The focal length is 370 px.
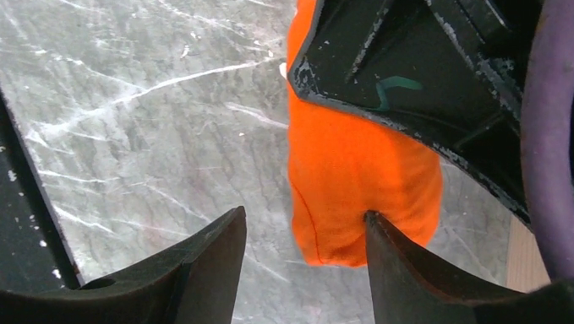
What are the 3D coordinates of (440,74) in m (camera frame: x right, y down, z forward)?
(0.041, -0.023, 0.094)

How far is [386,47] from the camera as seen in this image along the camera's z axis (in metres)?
0.106

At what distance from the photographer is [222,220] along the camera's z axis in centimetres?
12.8

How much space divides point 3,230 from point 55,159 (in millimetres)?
55

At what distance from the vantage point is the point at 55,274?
0.219 meters

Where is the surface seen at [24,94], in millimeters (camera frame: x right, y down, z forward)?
(-124, -32, 184)

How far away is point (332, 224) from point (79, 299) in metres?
0.110

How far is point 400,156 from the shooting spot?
0.135 meters

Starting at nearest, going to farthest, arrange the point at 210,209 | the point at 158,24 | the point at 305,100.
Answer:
the point at 305,100 < the point at 158,24 < the point at 210,209

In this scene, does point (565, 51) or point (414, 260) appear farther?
point (414, 260)

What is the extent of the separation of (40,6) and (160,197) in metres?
0.100

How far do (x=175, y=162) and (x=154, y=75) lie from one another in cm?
4.4

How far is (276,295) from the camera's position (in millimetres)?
220

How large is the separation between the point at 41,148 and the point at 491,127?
204mm

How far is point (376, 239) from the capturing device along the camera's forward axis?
0.114 metres

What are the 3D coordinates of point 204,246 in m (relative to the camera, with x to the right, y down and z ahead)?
(-0.022, 0.023, 0.101)

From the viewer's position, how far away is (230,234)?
0.402 ft

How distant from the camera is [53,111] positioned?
0.612 ft

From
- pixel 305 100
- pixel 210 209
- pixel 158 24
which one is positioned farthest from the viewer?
pixel 210 209

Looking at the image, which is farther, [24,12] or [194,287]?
[24,12]

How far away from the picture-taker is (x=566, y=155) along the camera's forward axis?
57 millimetres

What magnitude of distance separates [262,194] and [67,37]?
0.379ft

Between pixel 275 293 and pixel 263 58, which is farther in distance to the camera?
pixel 275 293
